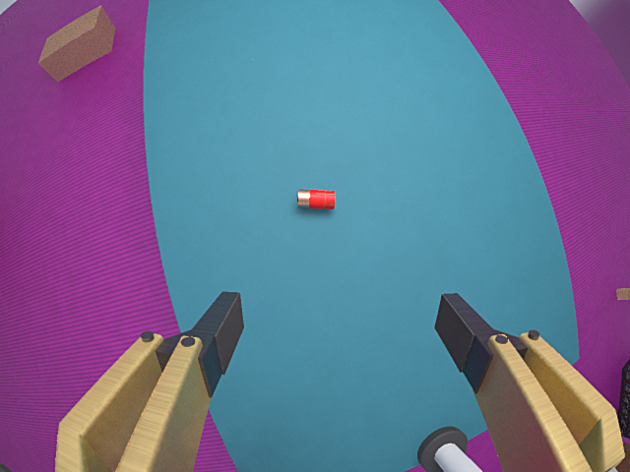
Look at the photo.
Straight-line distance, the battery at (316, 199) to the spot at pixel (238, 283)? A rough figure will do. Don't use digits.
Sixteen centimetres
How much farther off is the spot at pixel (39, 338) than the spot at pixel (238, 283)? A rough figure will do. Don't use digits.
Fifty-seven centimetres
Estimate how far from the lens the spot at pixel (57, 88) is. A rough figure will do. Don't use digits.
One hundred sixteen centimetres
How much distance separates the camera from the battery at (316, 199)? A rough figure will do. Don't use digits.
Thirty-eight centimetres
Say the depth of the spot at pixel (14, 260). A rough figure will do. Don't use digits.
Ninety-nine centimetres
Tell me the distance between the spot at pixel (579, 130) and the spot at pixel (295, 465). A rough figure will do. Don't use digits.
Two hundred fifty-one centimetres
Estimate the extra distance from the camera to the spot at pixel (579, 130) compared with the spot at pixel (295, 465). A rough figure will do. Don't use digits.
One hundred two centimetres
